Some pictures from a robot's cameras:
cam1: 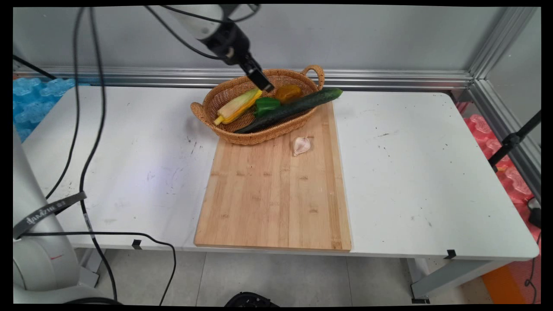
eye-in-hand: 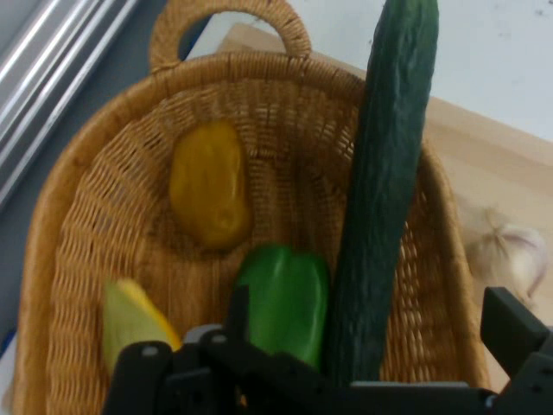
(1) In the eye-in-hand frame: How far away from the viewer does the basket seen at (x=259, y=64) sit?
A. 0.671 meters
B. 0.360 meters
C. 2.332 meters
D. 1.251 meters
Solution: B. 0.360 meters
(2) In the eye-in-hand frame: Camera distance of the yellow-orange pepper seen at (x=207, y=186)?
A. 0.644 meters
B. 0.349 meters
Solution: B. 0.349 meters
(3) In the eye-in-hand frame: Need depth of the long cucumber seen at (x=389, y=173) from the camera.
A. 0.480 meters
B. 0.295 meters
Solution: B. 0.295 meters
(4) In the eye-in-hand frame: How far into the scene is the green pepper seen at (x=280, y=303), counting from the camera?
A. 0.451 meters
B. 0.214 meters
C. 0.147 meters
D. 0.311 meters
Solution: D. 0.311 meters
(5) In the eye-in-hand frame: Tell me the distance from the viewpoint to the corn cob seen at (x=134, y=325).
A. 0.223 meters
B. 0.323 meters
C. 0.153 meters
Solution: B. 0.323 meters
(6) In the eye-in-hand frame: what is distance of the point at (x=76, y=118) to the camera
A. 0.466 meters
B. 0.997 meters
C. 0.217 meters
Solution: A. 0.466 meters
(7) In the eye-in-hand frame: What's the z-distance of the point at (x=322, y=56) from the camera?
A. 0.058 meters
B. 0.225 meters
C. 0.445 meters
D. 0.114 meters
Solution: C. 0.445 meters
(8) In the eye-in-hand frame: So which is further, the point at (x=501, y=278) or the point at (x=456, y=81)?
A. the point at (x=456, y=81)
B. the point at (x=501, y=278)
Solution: A. the point at (x=456, y=81)
